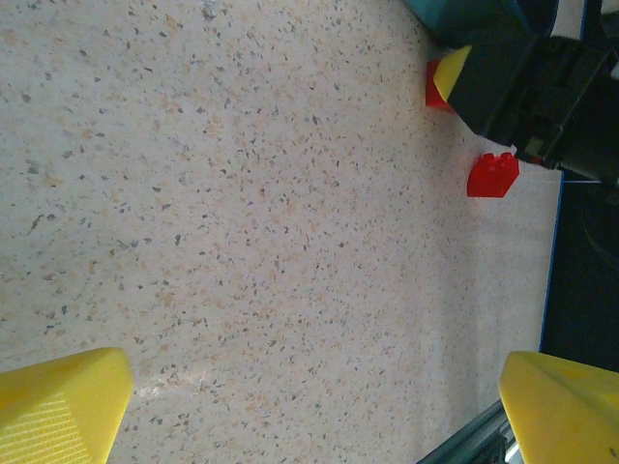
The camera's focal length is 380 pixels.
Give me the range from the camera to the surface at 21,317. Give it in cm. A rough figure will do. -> 12 centimeters
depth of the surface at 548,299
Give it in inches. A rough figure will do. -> 26 inches
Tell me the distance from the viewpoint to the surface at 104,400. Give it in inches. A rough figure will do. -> 3 inches
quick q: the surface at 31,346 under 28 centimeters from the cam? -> yes
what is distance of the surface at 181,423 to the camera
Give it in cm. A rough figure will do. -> 16 centimeters
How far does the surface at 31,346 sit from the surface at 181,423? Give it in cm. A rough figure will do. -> 7 centimeters
